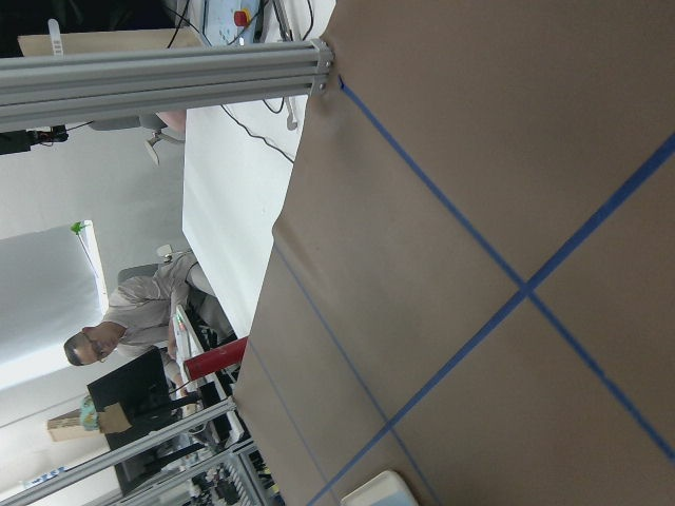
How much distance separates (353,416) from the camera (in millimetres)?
878

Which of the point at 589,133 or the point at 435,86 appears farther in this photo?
the point at 435,86

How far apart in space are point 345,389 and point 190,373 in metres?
0.691

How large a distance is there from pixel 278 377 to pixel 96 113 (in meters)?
0.788

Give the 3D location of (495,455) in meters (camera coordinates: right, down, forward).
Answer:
(0.189, 0.247, 0.588)

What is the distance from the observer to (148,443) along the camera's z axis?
1.398 meters

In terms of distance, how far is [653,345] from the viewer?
39.0 centimetres

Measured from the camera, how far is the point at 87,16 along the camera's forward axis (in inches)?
52.89

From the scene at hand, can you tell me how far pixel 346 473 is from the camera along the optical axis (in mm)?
981

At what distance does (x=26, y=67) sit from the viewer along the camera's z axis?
45.1 cm

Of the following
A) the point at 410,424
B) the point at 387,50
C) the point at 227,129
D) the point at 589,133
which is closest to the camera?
the point at 589,133

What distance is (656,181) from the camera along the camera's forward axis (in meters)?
0.355

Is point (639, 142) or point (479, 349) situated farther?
point (479, 349)

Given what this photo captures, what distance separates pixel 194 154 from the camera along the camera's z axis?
1.503 m

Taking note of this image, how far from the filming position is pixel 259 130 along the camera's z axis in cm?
109.7

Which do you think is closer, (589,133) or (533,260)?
(589,133)

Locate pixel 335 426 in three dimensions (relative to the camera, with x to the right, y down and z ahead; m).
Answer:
(-0.006, 0.344, 0.957)

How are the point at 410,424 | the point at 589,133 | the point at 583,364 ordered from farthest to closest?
the point at 410,424, the point at 583,364, the point at 589,133

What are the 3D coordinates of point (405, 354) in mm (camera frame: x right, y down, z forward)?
(94, 146, 687)

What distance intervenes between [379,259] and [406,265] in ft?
0.182

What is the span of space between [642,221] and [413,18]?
29.6cm

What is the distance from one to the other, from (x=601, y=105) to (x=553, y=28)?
0.241ft

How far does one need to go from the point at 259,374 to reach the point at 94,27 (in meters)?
1.076
